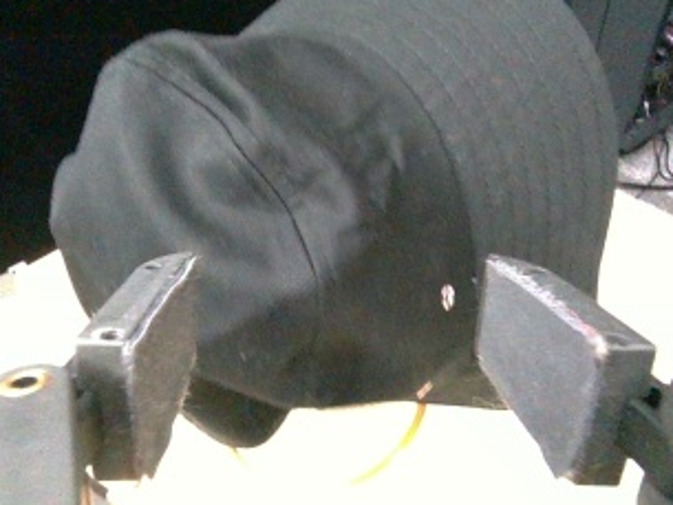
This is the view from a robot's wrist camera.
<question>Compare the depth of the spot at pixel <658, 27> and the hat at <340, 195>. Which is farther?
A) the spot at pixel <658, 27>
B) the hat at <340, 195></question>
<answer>A</answer>
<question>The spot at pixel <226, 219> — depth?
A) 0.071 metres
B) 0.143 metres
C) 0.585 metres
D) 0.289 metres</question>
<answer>B</answer>
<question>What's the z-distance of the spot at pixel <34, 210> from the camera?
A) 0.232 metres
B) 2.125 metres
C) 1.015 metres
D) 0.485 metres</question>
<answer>C</answer>
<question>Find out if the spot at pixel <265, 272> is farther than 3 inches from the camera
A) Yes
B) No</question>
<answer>A</answer>
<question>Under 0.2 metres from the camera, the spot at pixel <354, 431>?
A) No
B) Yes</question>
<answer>A</answer>
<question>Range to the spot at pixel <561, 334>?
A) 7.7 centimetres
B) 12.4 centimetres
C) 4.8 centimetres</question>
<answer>A</answer>
